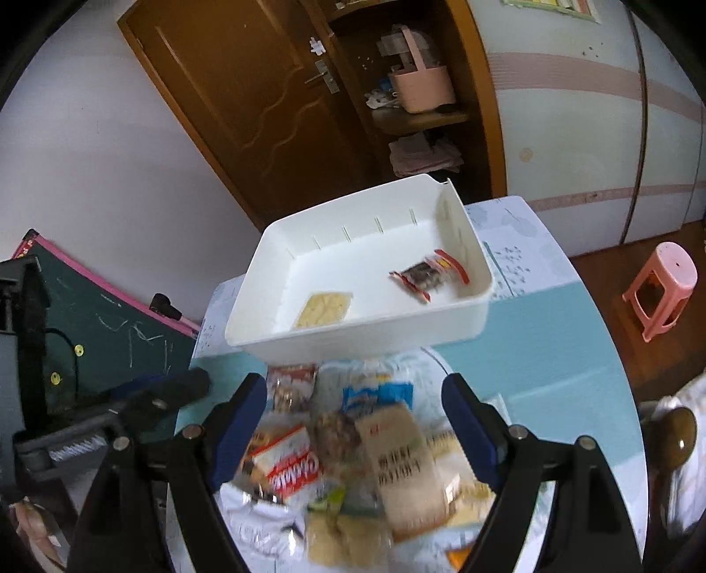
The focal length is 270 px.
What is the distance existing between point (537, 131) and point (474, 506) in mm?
923

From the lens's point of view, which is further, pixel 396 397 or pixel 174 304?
pixel 174 304

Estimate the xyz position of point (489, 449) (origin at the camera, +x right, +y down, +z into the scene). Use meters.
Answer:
(0.042, 0.045, 0.066)

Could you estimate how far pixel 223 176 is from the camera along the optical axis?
131.5 centimetres

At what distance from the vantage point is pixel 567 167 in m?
0.62

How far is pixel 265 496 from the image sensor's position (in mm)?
216

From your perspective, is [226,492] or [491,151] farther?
[491,151]

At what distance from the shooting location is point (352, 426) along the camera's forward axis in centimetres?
26.2

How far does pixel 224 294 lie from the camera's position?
1.786 feet

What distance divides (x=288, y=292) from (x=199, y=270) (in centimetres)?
90.8

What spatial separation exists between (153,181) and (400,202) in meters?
1.14

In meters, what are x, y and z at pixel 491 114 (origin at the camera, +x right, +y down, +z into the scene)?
(0.379, -0.520, 0.535)

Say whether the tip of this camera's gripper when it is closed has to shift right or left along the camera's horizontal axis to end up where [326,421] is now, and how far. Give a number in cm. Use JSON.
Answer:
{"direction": "left", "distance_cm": 2.9}

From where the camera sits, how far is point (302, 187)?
1.43 metres

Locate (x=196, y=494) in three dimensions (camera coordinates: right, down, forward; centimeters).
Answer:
(-4.0, 4.9, 4.7)

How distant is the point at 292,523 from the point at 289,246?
0.44 m

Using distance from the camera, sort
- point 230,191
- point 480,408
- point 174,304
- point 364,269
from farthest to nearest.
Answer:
1. point 230,191
2. point 174,304
3. point 364,269
4. point 480,408

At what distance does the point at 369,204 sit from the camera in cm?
41.4

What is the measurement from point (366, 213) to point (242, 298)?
23.9 centimetres

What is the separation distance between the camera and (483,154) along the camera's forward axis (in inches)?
26.18

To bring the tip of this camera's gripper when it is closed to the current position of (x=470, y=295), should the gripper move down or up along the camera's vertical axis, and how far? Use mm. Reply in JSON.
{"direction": "up", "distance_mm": 46}

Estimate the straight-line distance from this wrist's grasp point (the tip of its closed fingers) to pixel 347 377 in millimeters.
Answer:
200

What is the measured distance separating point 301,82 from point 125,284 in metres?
1.16

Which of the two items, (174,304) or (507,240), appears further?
(174,304)

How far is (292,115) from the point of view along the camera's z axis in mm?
1081

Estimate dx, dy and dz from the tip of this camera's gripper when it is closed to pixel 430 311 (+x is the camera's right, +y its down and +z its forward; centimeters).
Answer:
(6.7, -2.9, 10.4)

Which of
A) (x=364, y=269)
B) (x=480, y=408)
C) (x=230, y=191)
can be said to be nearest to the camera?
(x=480, y=408)
